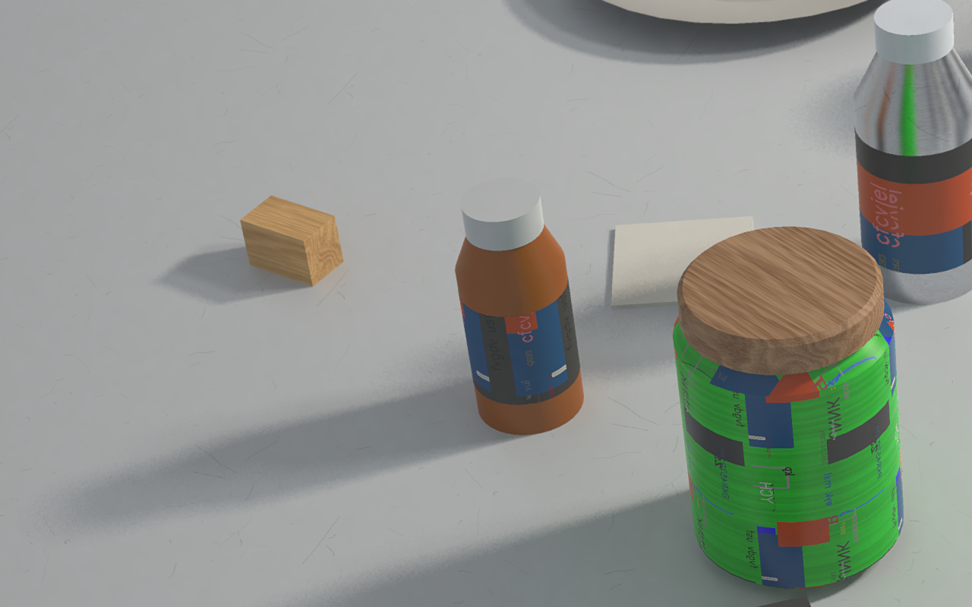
How much is the distance from the bottle at (916,155) to the block at (291,240), in m? Return JSON.
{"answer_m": 0.269}
Which of the block at (291,240) or the jar at (790,407) is the shorter distance from the camera? Return JSON.
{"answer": "jar"}
In terms of distance from the camera, does the surface at (967,48) exceed the bottle at (916,155)? Return JSON.
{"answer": true}
What's the depth of the surface at (800,217) in this frame, in m? Return JSON.
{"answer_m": 1.138}
